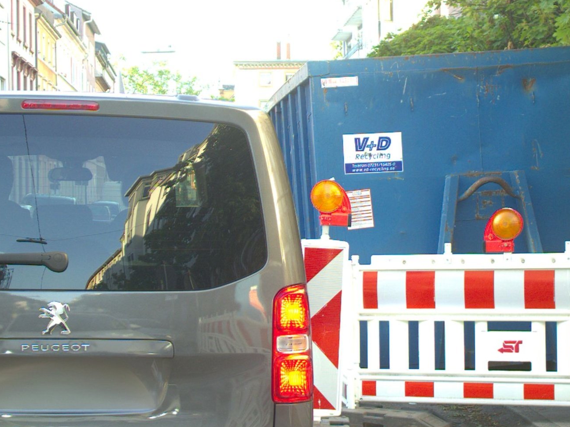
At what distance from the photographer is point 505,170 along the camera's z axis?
11.4 meters

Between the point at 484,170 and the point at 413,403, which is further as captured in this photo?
the point at 484,170

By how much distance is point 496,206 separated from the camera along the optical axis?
11387 millimetres

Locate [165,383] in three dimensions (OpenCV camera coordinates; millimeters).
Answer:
(-400, 567, 5047)

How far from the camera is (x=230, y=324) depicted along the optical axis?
505 centimetres

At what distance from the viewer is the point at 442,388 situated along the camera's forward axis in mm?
9955

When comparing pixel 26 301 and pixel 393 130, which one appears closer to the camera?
pixel 26 301

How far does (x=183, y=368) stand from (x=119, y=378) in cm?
22

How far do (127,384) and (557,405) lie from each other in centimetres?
523

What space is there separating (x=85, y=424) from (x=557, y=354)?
7.06 m

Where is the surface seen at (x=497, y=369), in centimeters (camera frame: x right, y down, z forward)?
(159, 116, 1133)

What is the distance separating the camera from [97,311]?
500 cm

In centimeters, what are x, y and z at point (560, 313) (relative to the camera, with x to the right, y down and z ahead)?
(177, 64, 970)

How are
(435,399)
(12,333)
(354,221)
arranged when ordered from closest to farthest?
(12,333) → (435,399) → (354,221)

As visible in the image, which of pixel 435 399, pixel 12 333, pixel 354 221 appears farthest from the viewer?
pixel 354 221

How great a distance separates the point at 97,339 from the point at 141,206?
467 millimetres

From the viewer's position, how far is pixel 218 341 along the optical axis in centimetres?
507

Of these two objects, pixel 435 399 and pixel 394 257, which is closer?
pixel 435 399

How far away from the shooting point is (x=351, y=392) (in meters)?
9.41

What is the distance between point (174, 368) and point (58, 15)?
2636 inches

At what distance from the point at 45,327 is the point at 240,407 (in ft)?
2.30

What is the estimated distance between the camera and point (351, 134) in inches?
445

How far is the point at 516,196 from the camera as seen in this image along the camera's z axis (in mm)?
11312
